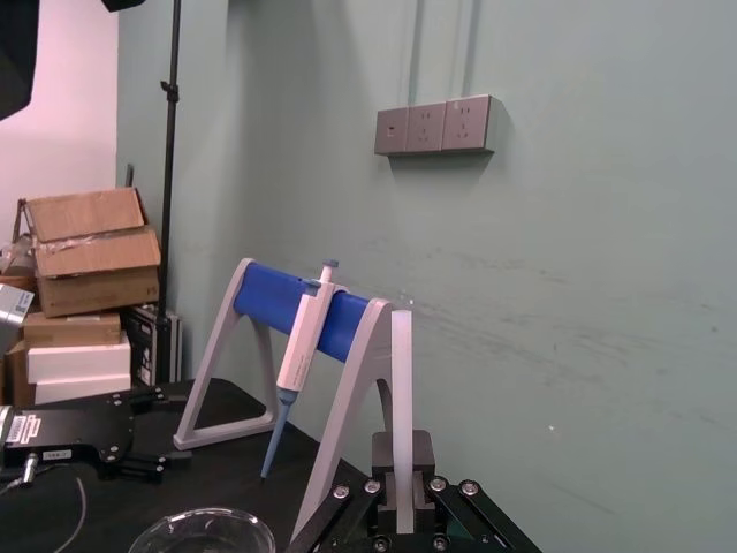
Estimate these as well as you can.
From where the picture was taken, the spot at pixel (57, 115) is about 211.1 cm away.
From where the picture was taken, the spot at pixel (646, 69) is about 60.6 cm away.
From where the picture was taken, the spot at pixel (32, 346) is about 155.6 cm away.
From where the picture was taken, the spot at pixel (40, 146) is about 210.0 cm away.
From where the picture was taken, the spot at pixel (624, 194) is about 62.8 cm away.
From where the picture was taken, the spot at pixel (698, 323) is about 56.9 cm away.
